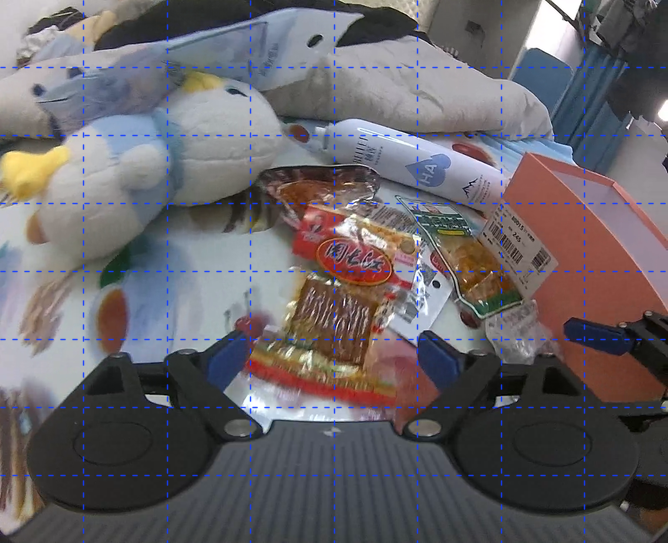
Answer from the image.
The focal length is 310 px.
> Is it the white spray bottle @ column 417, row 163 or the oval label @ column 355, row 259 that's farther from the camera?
the white spray bottle
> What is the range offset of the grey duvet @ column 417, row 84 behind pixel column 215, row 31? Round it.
0.30 meters
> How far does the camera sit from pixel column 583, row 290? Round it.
0.20 meters
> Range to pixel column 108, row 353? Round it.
0.15 meters
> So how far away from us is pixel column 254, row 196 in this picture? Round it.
0.28 meters
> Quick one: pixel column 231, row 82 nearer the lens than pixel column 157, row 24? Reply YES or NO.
YES
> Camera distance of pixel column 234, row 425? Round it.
0.06 meters
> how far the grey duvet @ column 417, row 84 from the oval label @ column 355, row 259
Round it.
0.43 meters
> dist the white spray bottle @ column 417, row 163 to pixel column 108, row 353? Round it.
0.33 meters
